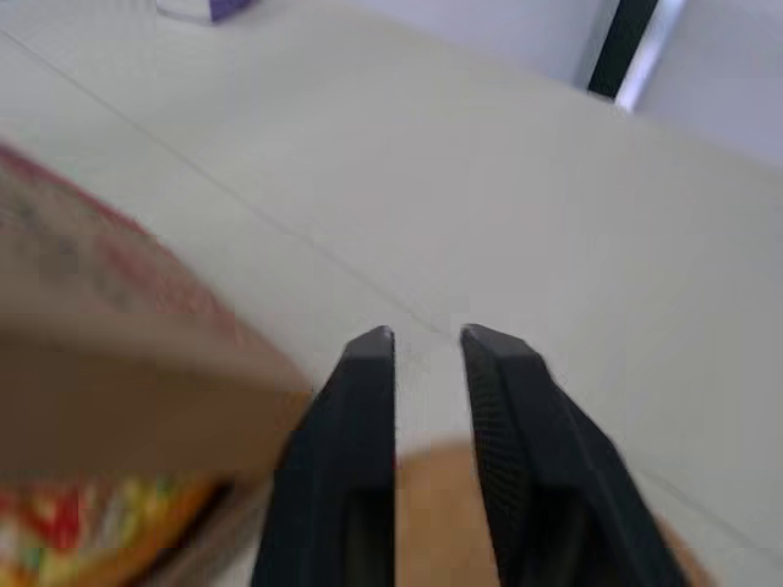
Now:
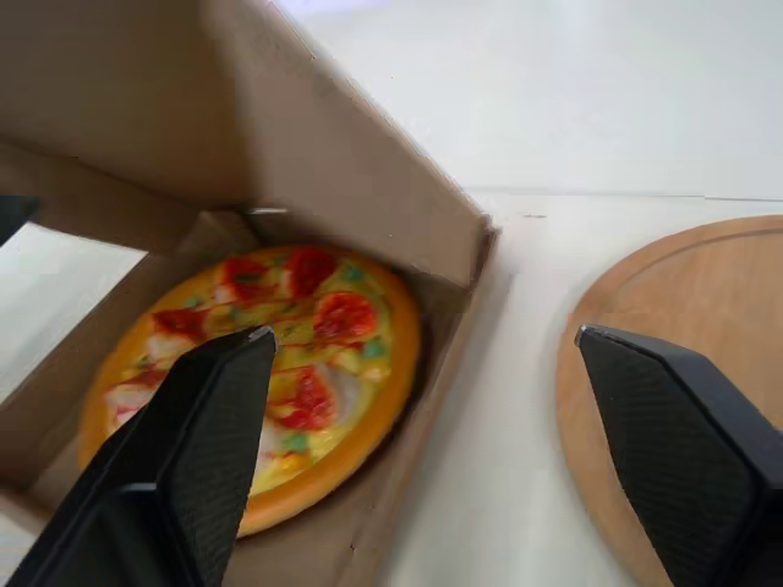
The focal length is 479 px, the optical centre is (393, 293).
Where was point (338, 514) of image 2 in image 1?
out of view
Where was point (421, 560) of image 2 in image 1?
out of view
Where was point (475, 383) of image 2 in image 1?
[248, 549]
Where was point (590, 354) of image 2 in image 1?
on the gripper
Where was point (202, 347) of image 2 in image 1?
on the gripper
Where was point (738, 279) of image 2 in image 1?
hidden
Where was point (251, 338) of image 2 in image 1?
on the gripper
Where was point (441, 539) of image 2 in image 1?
out of view
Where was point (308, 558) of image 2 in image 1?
out of view
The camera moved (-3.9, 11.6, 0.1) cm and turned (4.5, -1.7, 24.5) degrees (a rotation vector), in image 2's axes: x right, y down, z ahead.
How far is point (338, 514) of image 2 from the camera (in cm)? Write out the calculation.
In image 1: out of view, so can't triangulate
Depth ~ 18.7 cm
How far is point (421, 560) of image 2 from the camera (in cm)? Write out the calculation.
In image 1: out of view, so can't triangulate
Depth ~ 17.0 cm
